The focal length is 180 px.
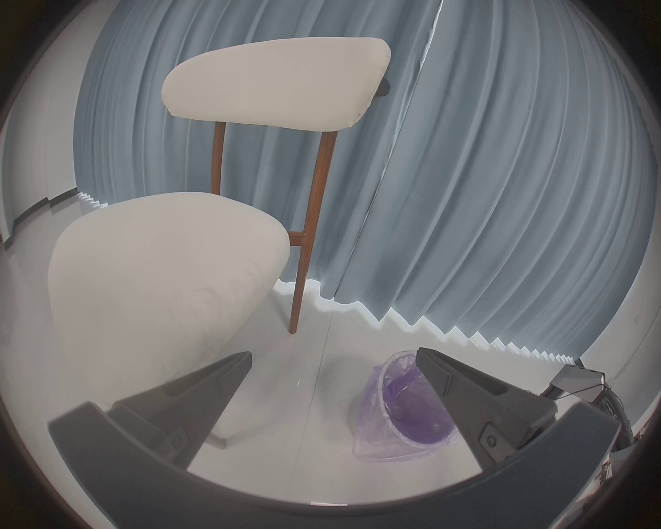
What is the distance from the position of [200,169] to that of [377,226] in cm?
75.1

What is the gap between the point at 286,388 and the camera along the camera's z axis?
18.00 inches

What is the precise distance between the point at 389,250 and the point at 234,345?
65.3 centimetres

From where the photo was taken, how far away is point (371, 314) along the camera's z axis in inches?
32.30

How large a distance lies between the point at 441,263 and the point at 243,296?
709 millimetres

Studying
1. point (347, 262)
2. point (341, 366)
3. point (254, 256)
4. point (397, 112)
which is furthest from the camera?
point (347, 262)

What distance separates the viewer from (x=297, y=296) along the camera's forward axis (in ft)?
1.679

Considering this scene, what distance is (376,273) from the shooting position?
0.737 meters

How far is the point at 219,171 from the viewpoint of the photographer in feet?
1.331

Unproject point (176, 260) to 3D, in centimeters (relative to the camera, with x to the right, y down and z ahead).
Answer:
(-17.0, -0.4, 16.0)

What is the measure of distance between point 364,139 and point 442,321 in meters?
0.869

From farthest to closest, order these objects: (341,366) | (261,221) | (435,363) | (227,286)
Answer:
(341,366), (261,221), (227,286), (435,363)

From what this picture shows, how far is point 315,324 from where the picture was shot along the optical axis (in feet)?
2.264

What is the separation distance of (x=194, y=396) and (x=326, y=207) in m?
0.626

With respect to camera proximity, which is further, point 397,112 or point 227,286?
point 397,112

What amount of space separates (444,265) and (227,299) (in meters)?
0.726

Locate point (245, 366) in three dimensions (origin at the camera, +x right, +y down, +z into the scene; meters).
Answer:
(-0.049, 0.058, 0.088)

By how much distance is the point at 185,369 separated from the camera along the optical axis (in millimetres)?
100

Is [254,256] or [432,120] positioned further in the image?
[432,120]

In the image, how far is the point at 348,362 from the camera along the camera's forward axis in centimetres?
58.6

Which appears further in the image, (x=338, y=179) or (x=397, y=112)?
(x=338, y=179)

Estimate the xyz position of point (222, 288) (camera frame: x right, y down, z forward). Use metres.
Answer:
(-0.103, 0.023, 0.154)

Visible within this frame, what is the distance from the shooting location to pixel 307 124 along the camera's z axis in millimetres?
256
